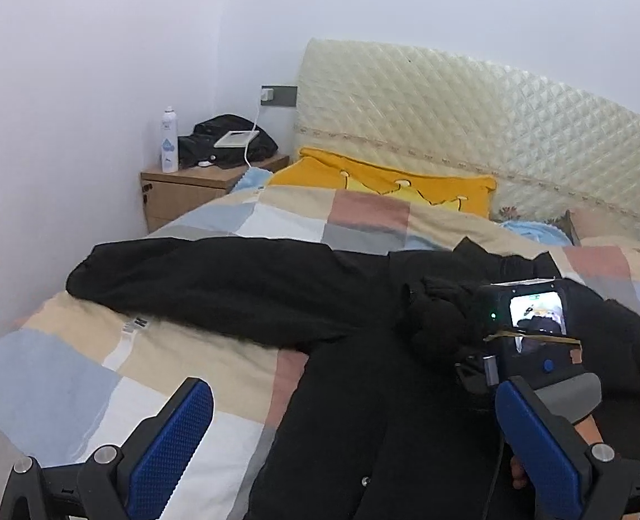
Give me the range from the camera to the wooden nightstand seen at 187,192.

Approximately 105.1 cm

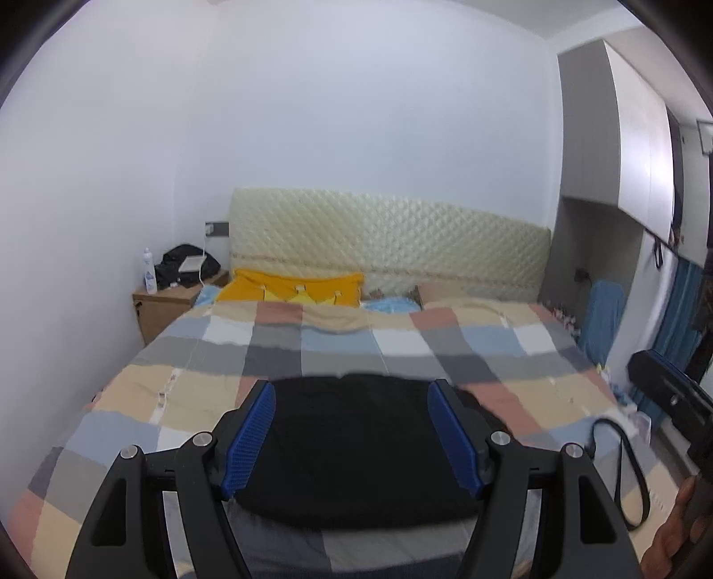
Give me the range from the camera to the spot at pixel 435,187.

Approximately 125.4 cm

